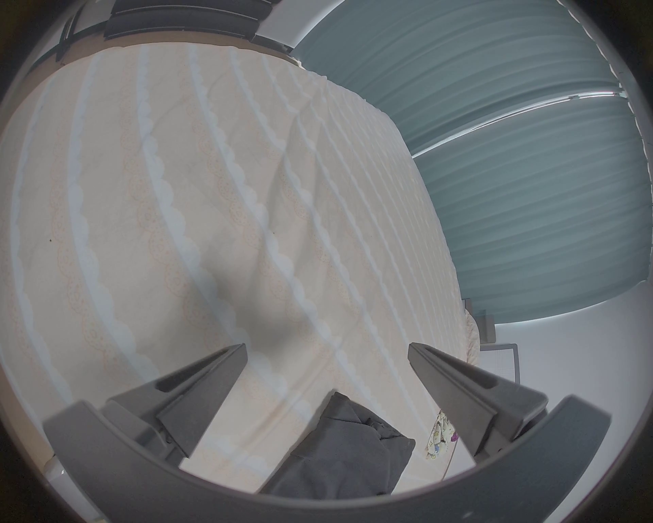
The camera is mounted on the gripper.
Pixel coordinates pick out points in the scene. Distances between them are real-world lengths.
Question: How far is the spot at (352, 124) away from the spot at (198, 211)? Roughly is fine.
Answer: 0.45m.

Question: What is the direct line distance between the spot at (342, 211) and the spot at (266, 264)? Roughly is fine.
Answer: 0.15m.

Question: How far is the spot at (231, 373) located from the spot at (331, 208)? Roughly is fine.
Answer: 0.22m.

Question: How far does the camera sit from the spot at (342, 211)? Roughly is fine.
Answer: 0.26m.

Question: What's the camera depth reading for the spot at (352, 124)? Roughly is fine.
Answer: 0.39m.

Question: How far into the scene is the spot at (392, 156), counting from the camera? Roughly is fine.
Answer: 0.57m.

